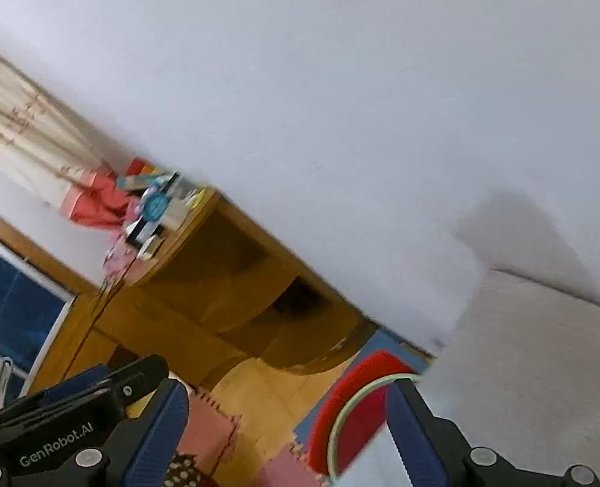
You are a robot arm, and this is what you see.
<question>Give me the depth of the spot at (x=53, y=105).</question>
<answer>In this image, the depth of the spot at (x=53, y=105) is roughly 163.4 cm.</answer>
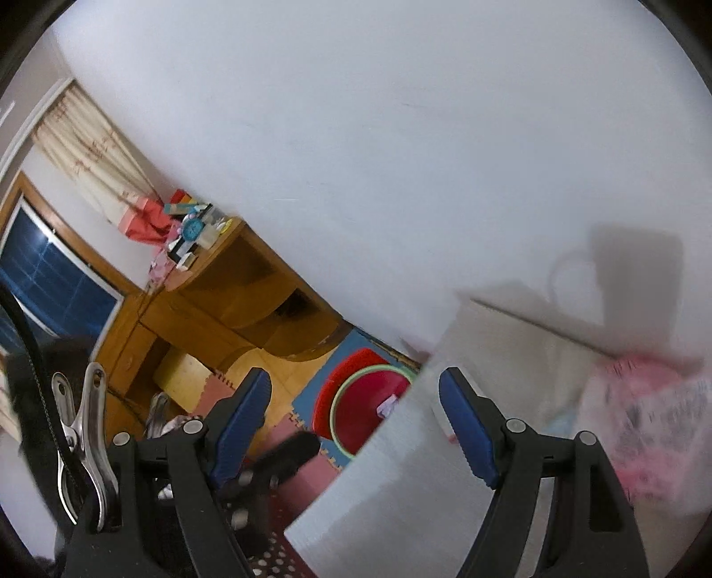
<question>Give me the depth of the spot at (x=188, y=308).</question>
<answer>In this image, the depth of the spot at (x=188, y=308) is roughly 142.9 cm.</answer>
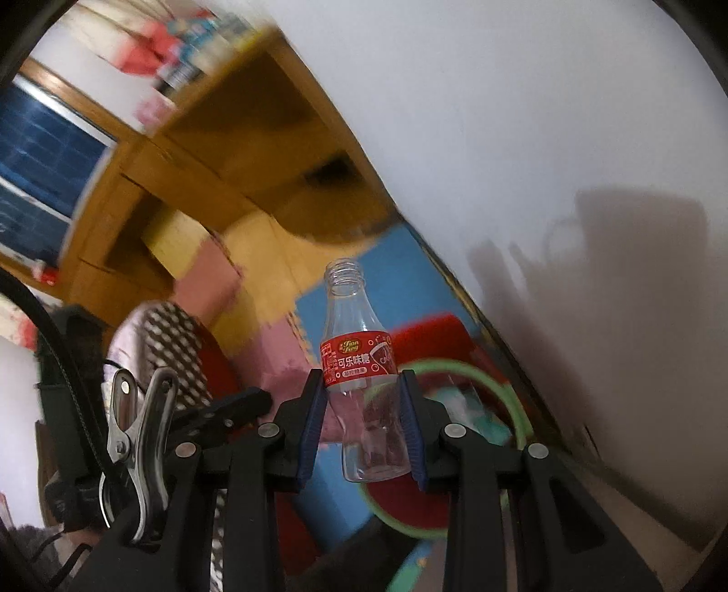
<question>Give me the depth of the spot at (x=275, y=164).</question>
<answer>In this image, the depth of the spot at (x=275, y=164) is roughly 74.9 cm.</answer>
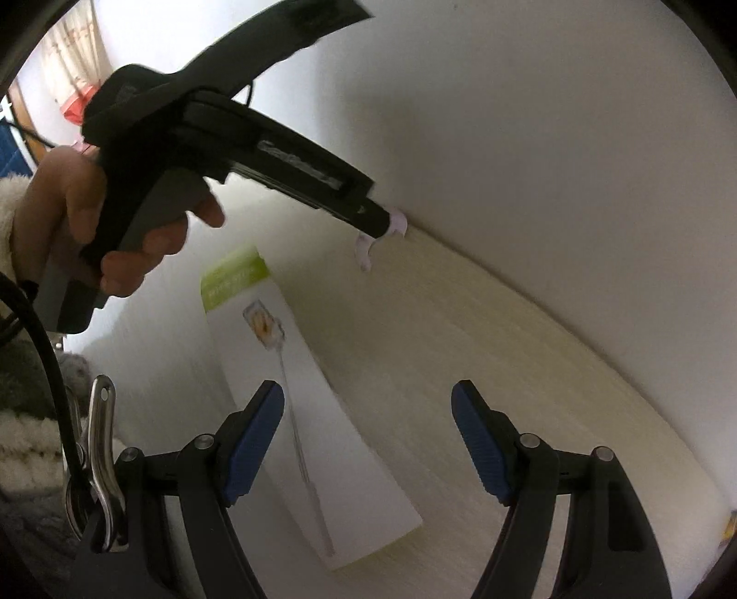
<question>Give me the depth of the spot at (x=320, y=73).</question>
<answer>In this image, the depth of the spot at (x=320, y=73) is roughly 23.1 cm.</answer>
